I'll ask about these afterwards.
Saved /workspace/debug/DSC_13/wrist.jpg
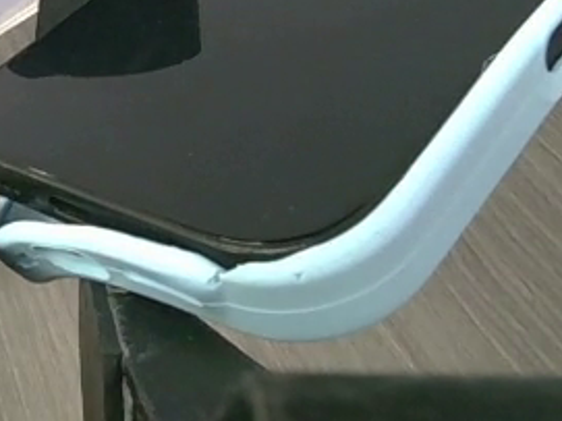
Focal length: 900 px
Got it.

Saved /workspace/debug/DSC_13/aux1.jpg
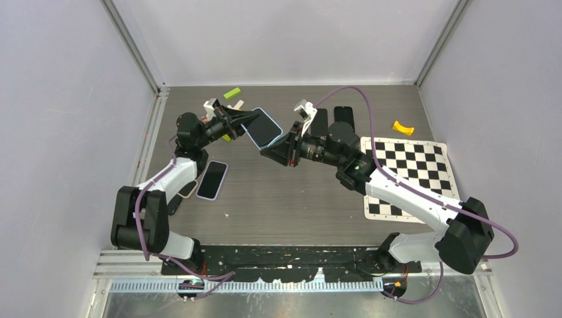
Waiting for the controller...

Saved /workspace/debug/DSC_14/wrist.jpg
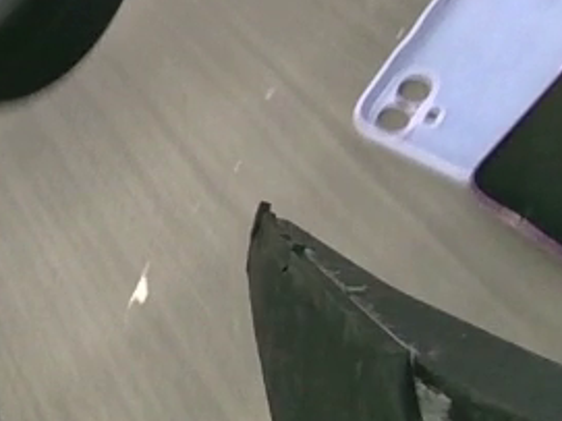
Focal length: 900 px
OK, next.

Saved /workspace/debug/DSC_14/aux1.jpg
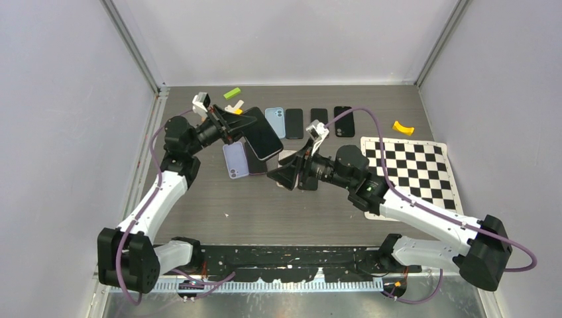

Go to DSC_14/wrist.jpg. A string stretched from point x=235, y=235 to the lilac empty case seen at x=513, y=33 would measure 0.163 m.
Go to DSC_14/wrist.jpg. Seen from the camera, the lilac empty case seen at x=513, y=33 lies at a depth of 0.461 m.
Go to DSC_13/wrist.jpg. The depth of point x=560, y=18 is 0.120 m.
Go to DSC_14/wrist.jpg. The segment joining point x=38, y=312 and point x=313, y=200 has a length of 0.160 m.
